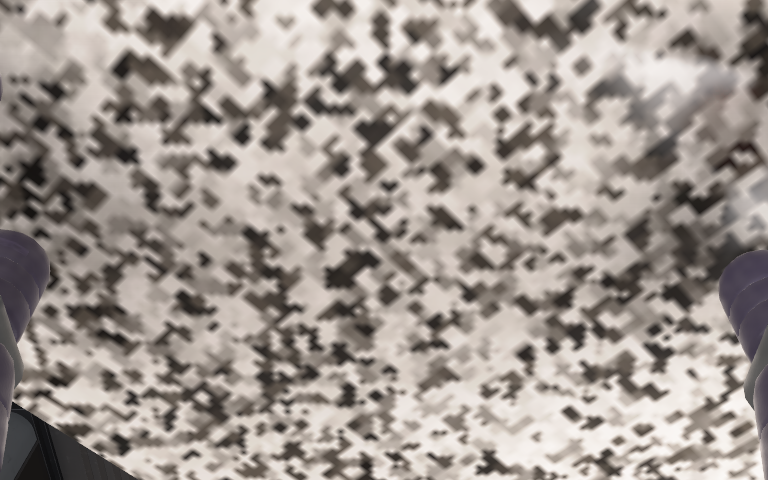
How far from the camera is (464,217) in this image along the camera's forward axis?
181 millimetres

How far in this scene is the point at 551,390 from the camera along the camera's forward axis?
0.210 meters

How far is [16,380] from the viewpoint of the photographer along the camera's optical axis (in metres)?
0.144

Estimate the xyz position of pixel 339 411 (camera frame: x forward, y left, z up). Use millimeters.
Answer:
(214, 13, -52)

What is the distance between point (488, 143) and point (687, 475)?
5.31 inches

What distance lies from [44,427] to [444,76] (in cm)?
109.2

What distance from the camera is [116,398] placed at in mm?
211

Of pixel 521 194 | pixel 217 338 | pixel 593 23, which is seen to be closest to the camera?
pixel 593 23

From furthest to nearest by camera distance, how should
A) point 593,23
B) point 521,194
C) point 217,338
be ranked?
1. point 217,338
2. point 521,194
3. point 593,23

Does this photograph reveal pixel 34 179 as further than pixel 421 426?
No

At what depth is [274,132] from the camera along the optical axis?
6.70 inches

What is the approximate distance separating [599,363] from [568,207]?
53mm

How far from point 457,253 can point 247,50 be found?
7.4 centimetres

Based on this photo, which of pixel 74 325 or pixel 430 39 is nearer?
pixel 430 39

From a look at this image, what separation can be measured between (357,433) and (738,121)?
0.137 m

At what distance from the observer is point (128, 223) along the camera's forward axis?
182 mm

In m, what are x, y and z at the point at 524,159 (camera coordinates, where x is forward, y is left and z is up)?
(0.174, -0.035, 0.020)

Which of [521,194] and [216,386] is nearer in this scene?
[521,194]

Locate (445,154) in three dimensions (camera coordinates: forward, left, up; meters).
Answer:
(0.173, -0.015, 0.021)

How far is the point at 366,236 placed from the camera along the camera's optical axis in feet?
0.604

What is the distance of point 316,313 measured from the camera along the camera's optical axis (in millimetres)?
196

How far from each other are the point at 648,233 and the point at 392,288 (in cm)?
6.9

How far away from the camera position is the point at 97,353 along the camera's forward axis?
0.203 metres
